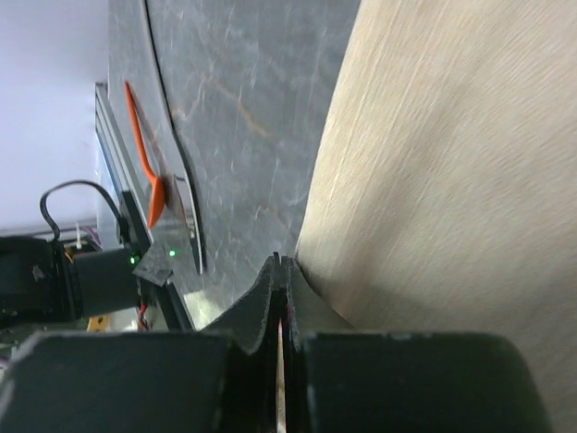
The 3D distance between the spot at pixel (32, 392) and the spot at pixel (482, 88) comes to 3.7 inches.
Checking the spot at pixel (73, 284) against the spot at pixel (34, 50), the farther from the camera turns out to be the spot at pixel (34, 50).
The spot at pixel (67, 41) has a depth from the camera of 18.3 inches.
Along the optical axis, the spot at pixel (168, 121) is offset behind the spot at pixel (482, 88) by 7.3 inches.
From the viewpoint of this photo, the spot at pixel (27, 411) is 1.2 inches away.
The estimated depth of the spot at pixel (32, 392) from the camera is 1.2 inches.
The distance from the spot at pixel (34, 50) to the spot at pixel (67, 41) is 1.6 inches.
